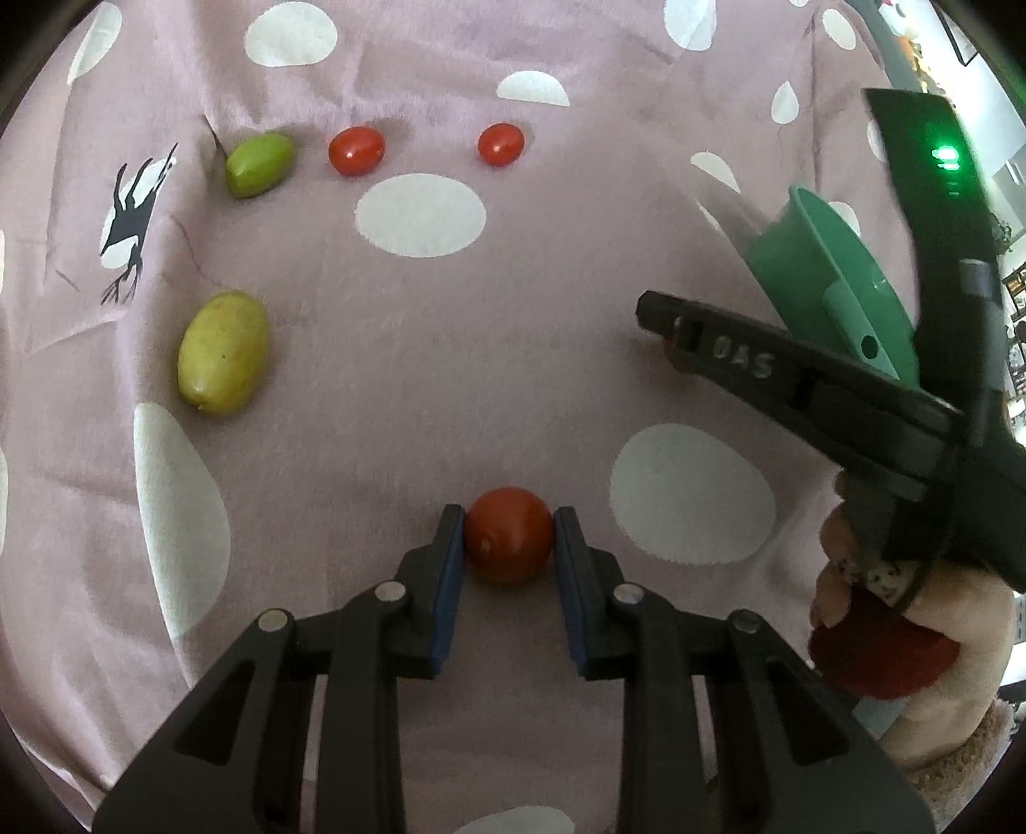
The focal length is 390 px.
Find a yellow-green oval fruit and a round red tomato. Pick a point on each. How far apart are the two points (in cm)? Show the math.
Yellow-green oval fruit: pixel (222, 354), depth ≈ 9.6 cm
Round red tomato: pixel (507, 528), depth ≈ 11.0 cm
Gap in the image plane ≈ 10.2 cm
Depth gap = 11.0 − 9.6 = 1.4 cm
Straight-line distance = √(gap in the image plane² + depth gap²) = √(10.2² + 1.4²) = 10.3 cm
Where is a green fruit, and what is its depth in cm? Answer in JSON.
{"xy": [265, 158], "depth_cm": 13.8}
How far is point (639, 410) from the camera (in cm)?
16.4
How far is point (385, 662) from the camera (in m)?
0.06
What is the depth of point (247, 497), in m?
0.11
